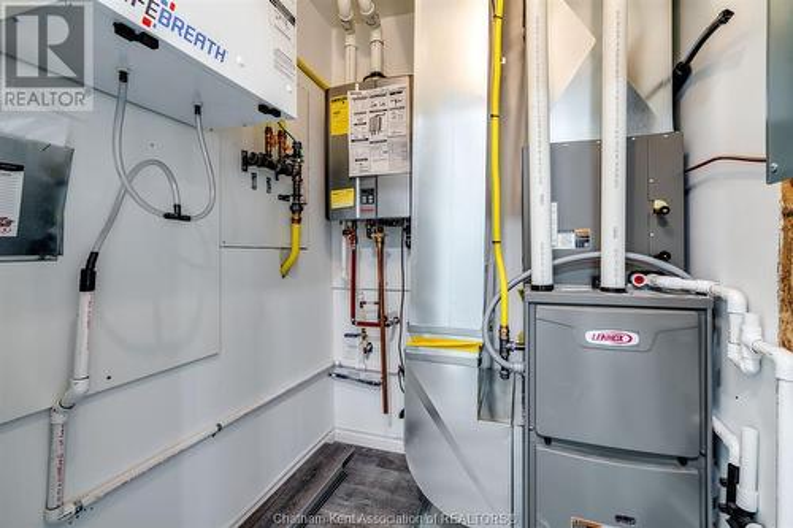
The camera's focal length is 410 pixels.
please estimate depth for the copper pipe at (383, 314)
2.072 m.
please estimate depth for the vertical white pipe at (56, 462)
1.006 m.
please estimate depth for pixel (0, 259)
0.928 m.
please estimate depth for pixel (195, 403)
1.417 m.
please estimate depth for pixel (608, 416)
1.080 m.
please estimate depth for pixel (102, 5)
0.773 m.
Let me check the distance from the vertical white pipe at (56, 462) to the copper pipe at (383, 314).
1.339 m.
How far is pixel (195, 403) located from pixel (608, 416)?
1.312 m.
